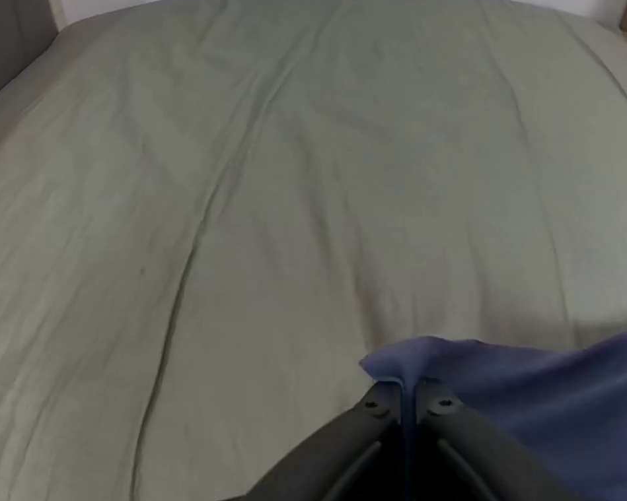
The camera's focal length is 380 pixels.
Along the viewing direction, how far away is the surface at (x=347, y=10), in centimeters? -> Around 56.5 centimeters
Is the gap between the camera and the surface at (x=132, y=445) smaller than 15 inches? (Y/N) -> Y
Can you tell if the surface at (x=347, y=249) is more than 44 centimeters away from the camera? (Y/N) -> N
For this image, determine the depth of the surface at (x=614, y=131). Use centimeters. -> Around 33.6 centimeters
